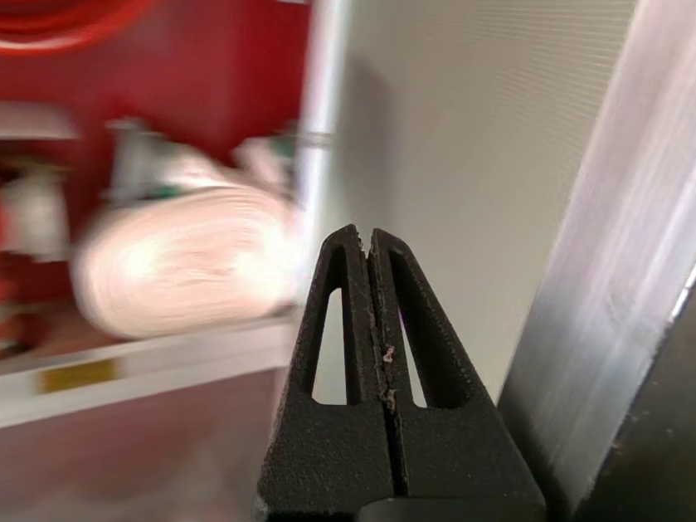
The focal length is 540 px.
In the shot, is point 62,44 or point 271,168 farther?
point 271,168

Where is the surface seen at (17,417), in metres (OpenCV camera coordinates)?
(-0.374, 0.177, 0.583)

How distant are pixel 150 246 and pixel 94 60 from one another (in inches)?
8.73

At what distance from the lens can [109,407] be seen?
2.114 feet

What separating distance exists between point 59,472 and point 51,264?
0.858ft

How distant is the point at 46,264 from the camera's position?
2.159 ft

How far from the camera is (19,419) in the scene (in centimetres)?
58.7

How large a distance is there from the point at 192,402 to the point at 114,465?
0.425 feet

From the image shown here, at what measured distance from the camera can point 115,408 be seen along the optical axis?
65.2 centimetres

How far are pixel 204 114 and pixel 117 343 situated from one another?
308 millimetres

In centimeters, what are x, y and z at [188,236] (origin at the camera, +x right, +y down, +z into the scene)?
(-19.9, -3.2, 65.8)

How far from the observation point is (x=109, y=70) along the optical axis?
61.0 cm

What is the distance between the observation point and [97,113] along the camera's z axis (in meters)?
0.622

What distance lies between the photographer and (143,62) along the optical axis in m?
0.633

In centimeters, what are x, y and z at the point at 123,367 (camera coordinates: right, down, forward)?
(-27.0, 12.7, 62.9)

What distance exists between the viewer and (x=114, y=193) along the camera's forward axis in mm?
621

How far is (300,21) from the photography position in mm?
690

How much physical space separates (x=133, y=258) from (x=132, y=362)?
4.93 inches

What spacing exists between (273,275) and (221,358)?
0.424 feet

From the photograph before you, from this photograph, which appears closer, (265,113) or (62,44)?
(62,44)
